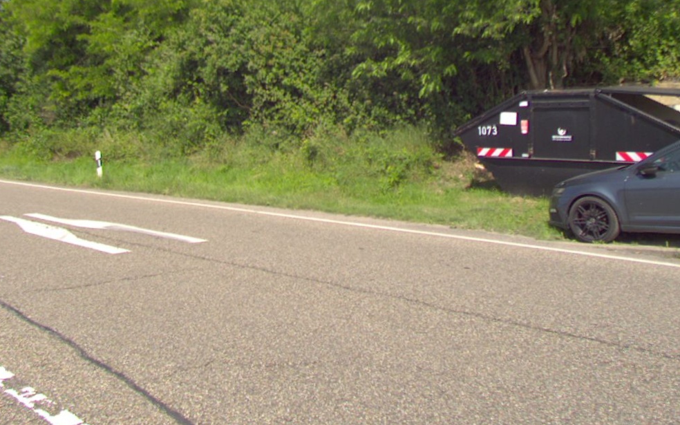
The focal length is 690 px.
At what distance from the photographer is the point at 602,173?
9.98 m

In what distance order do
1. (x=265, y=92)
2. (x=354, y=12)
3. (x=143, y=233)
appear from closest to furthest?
(x=143, y=233) → (x=354, y=12) → (x=265, y=92)

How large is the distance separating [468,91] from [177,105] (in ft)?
35.1

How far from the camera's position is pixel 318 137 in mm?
17475

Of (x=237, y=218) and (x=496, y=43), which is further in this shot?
(x=496, y=43)

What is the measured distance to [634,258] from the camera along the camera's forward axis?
338 inches

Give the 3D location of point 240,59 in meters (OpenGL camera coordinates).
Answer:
(-2.85, 4.22, -19.24)

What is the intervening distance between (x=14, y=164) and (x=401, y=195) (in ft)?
71.4

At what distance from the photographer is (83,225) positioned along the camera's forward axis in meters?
11.6

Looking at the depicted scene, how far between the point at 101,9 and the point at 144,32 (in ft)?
8.50

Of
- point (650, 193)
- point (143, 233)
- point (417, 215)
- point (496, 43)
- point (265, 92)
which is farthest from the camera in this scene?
point (265, 92)

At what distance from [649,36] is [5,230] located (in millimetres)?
14845

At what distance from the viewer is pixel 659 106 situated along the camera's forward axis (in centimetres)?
1313

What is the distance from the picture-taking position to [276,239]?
9.95 meters

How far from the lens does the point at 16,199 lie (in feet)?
54.6

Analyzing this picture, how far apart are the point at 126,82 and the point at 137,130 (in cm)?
252

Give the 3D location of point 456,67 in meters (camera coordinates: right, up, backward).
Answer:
(2.71, 3.31, -16.24)

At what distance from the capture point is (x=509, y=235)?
10462 millimetres

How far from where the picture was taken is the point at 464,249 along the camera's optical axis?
364 inches

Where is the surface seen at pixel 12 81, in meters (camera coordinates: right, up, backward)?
(-16.25, 6.19, -32.42)

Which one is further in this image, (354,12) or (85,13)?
(85,13)

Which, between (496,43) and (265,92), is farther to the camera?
(265,92)

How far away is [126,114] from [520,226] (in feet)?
61.1
